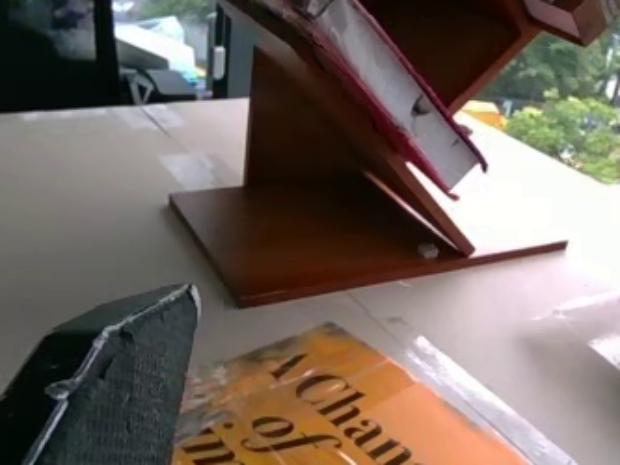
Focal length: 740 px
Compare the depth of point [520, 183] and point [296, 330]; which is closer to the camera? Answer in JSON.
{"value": "point [296, 330]"}

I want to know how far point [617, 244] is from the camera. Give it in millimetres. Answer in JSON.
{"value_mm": 574}

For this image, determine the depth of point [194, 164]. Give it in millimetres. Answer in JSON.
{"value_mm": 633}

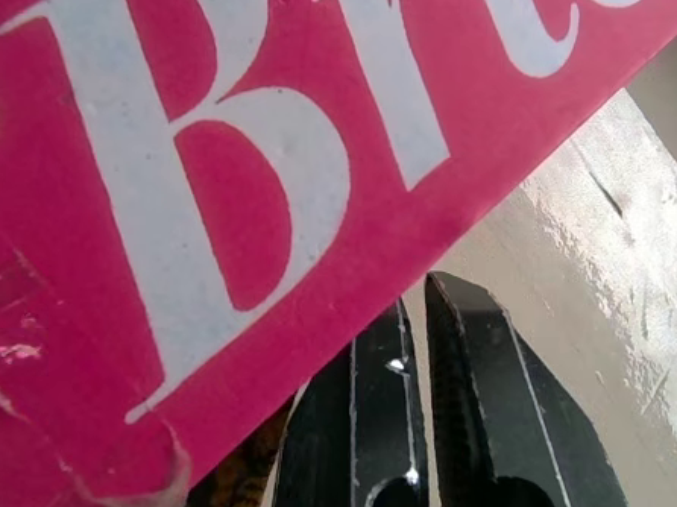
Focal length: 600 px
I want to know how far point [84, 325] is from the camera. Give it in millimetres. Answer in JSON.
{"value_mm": 63}

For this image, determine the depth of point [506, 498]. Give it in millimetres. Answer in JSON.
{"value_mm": 61}

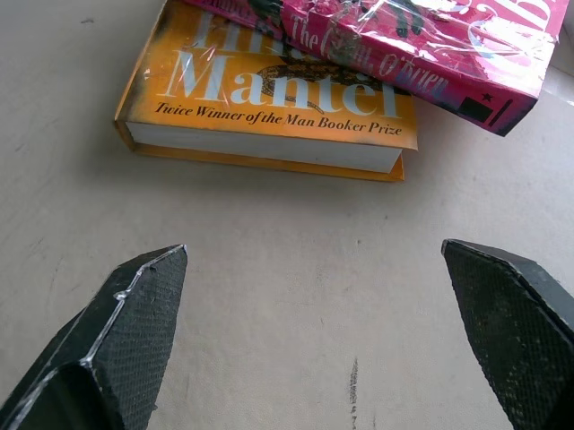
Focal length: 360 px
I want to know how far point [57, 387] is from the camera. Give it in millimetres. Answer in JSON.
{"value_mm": 53}

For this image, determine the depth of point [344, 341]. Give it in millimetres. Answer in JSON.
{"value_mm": 145}

